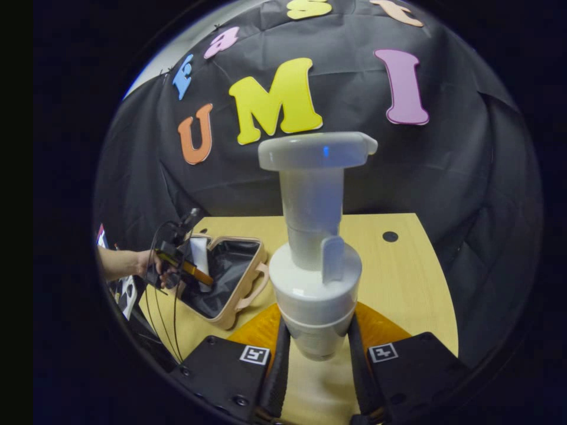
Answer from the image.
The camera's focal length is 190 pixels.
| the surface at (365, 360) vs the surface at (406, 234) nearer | The surface at (365, 360). |
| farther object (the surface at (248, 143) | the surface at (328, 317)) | The surface at (248, 143). |
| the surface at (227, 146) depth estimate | 77.1 centimeters. |
